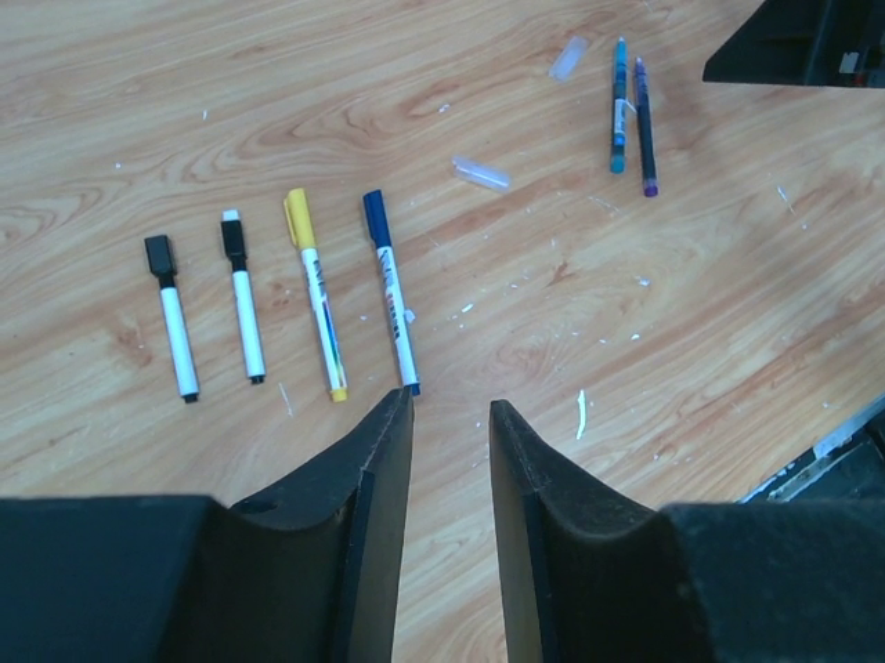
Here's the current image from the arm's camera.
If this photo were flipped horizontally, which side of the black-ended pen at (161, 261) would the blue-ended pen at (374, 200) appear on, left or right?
Left
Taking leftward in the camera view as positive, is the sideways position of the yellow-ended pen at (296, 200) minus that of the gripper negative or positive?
Positive
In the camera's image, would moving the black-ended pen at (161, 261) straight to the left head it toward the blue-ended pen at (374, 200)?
No
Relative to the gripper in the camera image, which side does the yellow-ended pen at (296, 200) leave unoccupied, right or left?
Right
